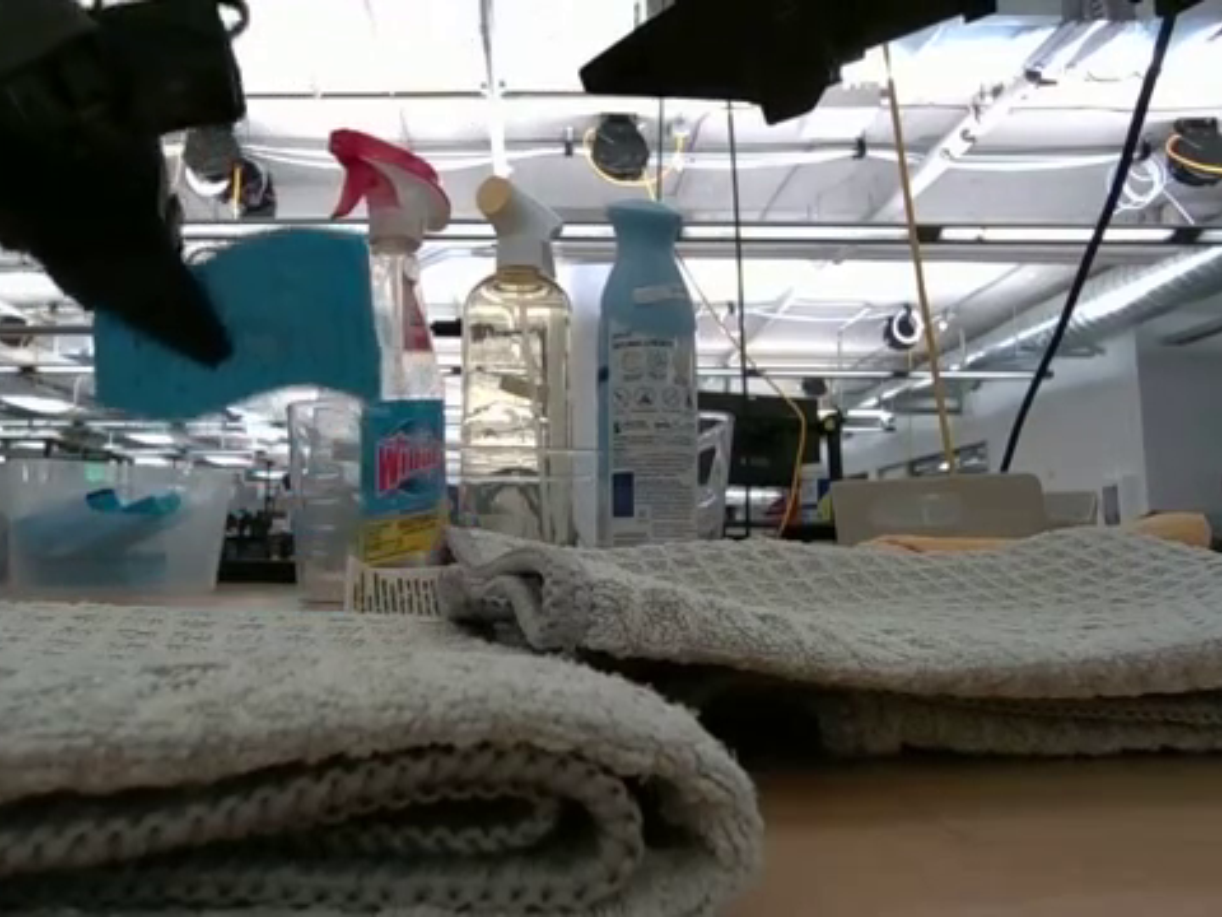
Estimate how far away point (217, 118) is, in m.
0.355
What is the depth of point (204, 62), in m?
0.312
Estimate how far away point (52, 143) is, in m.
0.278
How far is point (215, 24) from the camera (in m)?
0.317
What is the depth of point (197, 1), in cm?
31.4
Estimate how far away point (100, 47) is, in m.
0.246
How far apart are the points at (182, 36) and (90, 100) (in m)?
0.042
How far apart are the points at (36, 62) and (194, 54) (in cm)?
8.7
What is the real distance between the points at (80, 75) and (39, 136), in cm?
4.1
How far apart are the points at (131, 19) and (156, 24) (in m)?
0.009
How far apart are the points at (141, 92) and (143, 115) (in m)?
0.017
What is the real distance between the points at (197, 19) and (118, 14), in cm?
2.7
